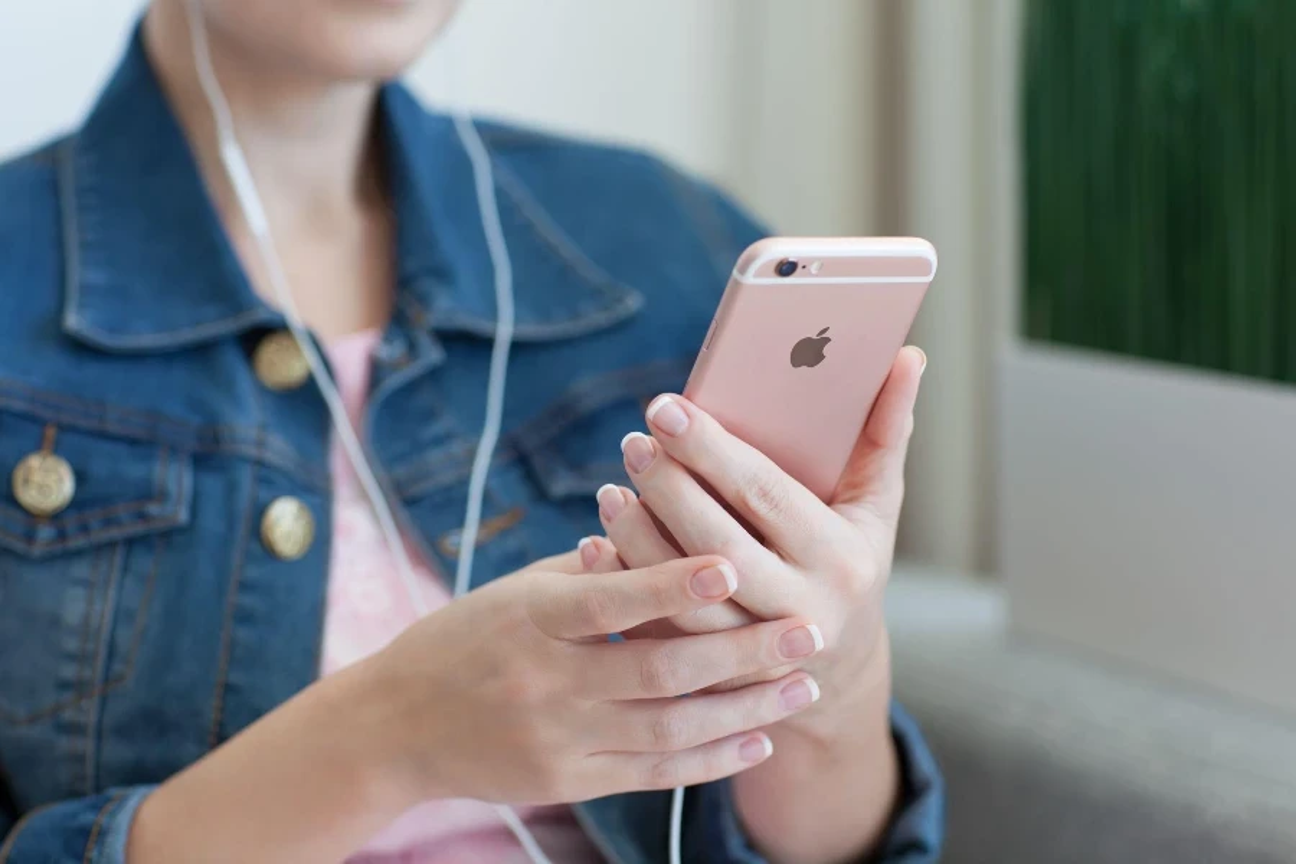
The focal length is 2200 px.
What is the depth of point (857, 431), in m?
0.76
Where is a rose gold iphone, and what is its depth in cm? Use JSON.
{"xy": [808, 344], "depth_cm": 72.1}
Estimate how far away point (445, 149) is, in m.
1.05
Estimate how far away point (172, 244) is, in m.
0.96
